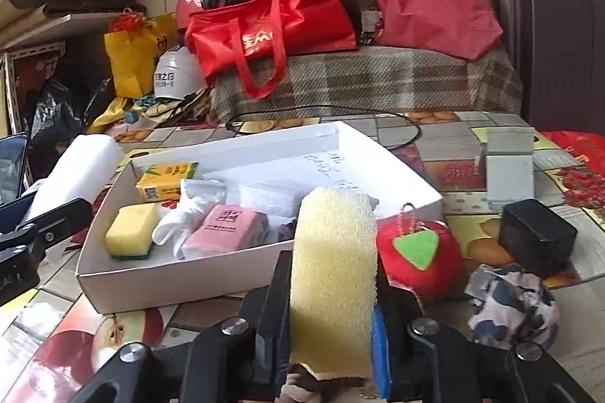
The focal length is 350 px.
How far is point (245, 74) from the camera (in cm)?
75.2
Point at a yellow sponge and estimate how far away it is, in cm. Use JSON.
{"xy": [334, 248], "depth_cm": 9.0}
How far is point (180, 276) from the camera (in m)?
0.219
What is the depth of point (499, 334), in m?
0.156
